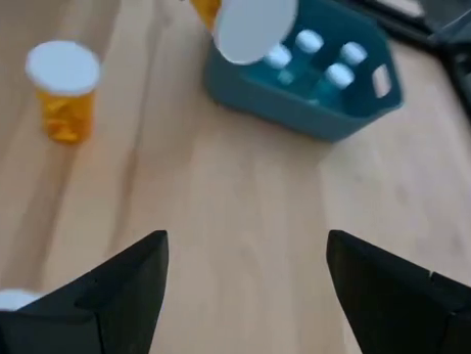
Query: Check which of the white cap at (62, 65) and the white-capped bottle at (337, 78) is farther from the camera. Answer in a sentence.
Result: Out of the white cap at (62, 65) and the white-capped bottle at (337, 78), the one further from the camera is the white-capped bottle.
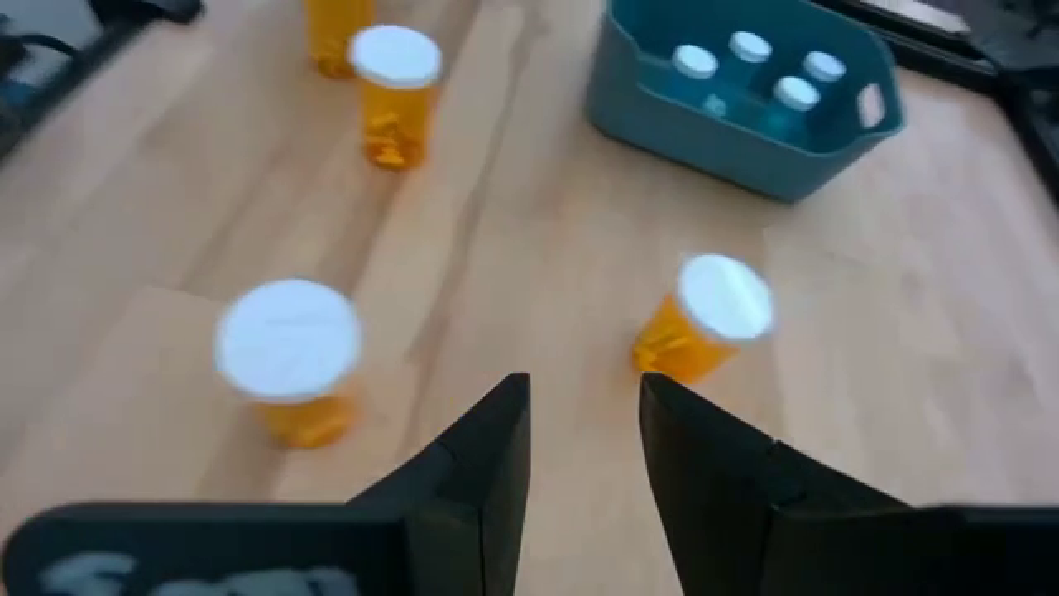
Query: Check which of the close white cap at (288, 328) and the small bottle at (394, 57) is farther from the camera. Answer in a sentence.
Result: Out of the close white cap at (288, 328) and the small bottle at (394, 57), the one further from the camera is the small bottle.
